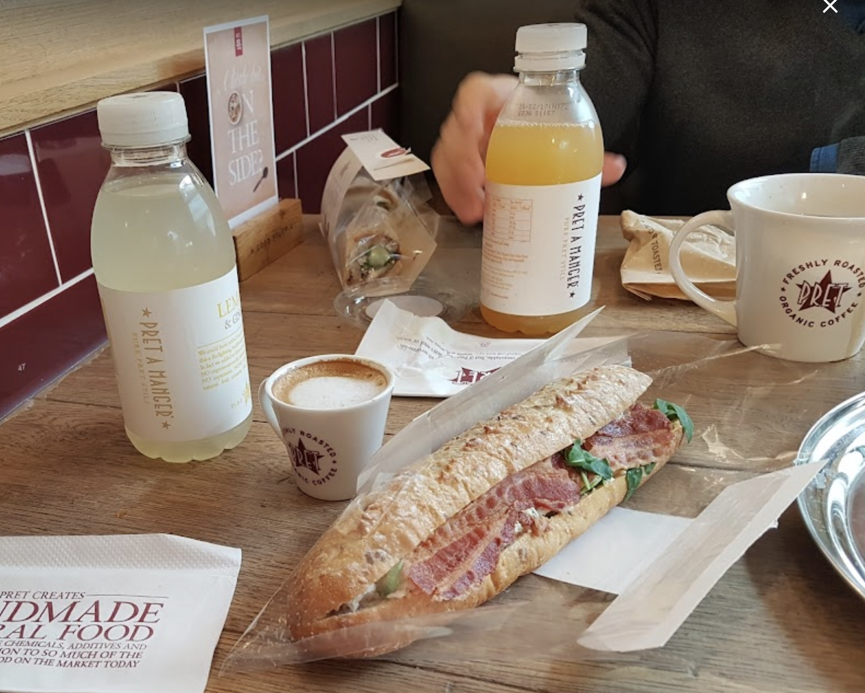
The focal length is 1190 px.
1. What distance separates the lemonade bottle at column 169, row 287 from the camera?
0.532 m.
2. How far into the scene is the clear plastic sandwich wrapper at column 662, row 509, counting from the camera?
0.532 m.
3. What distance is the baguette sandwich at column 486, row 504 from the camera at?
0.503 m.
